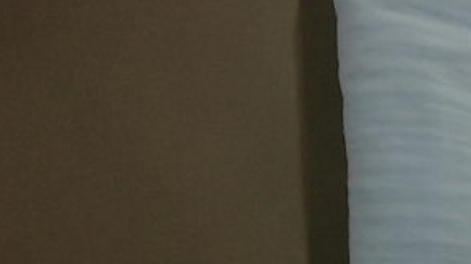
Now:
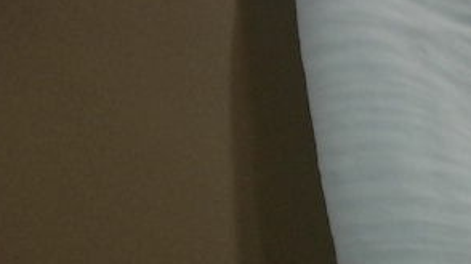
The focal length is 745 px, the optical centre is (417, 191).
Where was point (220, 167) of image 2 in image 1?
[291, 185]
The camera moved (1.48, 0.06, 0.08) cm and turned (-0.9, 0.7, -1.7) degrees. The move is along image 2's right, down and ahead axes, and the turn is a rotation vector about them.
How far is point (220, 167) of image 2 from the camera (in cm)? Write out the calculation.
Match in image 1: (291, 185)
Lens distortion: small
Corrected for the turn = (291, 185) rotated by (0.9, -0.7, 1.7) degrees = (282, 169)
Disparity in x = 282 − 220 = 62 px
Pixels from centre = 282 − 417 = -135 px
Depth = (focal length × move right − pixels from centre × move ahead) / disparity = (745 × 1.48 − (-135) × 0.08) / 62 = (1102.6 − (-10.8)) / 62 = 1113.4 / 62 = 18.0 cm
